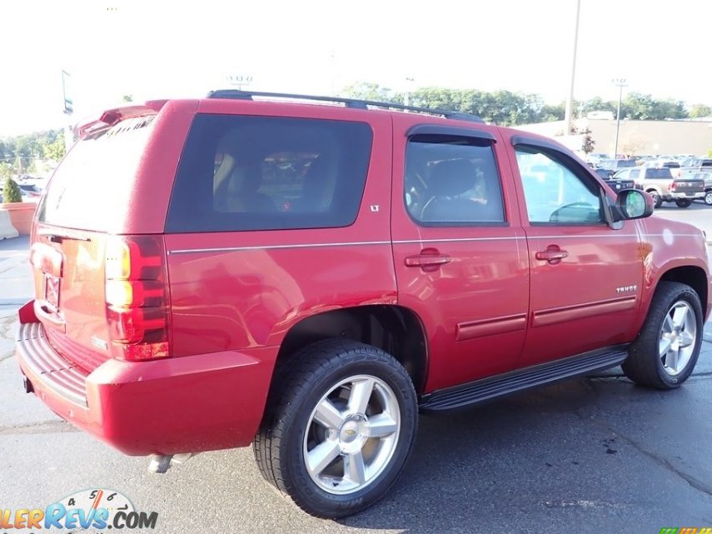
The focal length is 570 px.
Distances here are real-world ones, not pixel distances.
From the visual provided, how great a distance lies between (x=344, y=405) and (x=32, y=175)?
85.3m

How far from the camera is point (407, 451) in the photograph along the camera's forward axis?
3.00 metres

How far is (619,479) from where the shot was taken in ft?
10.5

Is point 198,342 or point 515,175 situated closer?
point 198,342

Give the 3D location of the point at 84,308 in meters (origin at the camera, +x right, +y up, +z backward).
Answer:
(-1.19, -0.18, -2.49)

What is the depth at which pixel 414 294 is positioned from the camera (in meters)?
2.94

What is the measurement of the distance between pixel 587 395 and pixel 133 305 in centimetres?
361

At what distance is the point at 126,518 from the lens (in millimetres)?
2792

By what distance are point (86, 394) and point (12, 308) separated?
5.84 meters

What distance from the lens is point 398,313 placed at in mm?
3050

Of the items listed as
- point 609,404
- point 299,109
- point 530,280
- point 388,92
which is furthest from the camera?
point 388,92

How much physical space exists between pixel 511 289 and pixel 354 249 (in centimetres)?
112

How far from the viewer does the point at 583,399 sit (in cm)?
442

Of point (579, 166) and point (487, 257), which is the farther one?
point (579, 166)

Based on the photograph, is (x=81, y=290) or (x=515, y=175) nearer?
(x=81, y=290)

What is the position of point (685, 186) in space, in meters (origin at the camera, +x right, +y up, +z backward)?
(14.86, 3.64, -26.22)

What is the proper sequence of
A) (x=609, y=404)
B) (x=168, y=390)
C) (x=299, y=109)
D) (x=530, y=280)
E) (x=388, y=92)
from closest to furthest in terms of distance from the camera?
(x=168, y=390) → (x=299, y=109) → (x=530, y=280) → (x=609, y=404) → (x=388, y=92)

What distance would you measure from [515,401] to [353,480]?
1.92 m

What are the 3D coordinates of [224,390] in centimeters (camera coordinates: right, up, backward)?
(-56, -52, -240)

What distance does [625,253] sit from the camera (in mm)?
4043

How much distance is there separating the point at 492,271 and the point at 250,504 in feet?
5.91

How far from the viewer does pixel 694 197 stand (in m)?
26.6

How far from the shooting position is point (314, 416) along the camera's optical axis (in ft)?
8.93
